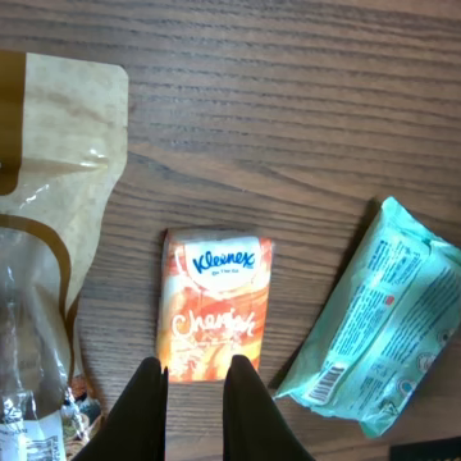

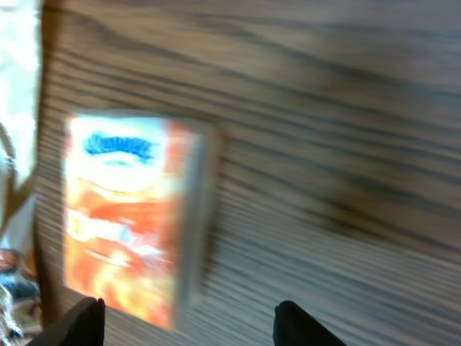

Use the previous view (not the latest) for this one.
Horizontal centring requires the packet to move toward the left.
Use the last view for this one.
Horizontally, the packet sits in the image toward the left.
